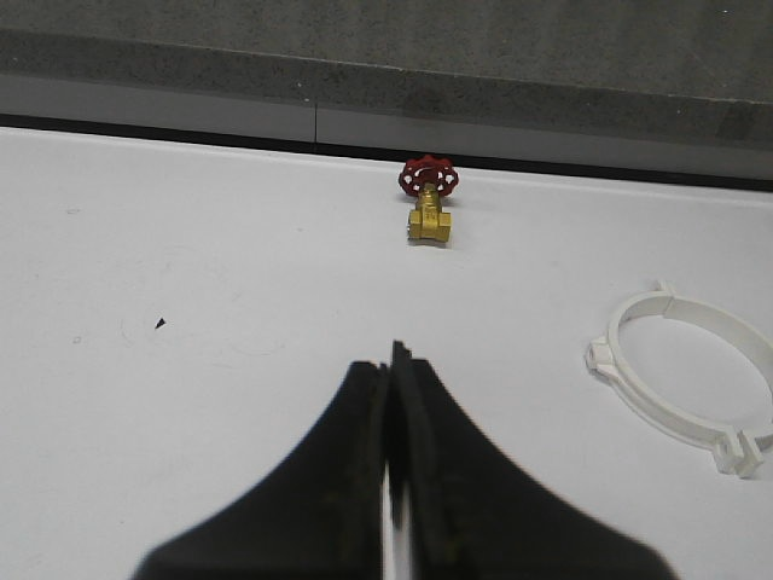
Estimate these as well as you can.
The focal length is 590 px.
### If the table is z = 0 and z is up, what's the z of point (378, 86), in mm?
Roughly 77 millimetres.

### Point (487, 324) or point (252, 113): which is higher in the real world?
Point (252, 113).

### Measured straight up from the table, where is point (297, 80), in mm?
Roughly 76 millimetres.

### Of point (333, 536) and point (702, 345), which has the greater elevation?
Point (333, 536).

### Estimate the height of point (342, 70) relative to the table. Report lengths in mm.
Roughly 88 millimetres.

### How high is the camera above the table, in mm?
Roughly 318 millimetres.

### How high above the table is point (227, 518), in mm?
Roughly 251 millimetres.

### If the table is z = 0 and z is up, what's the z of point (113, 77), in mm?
Roughly 61 millimetres.

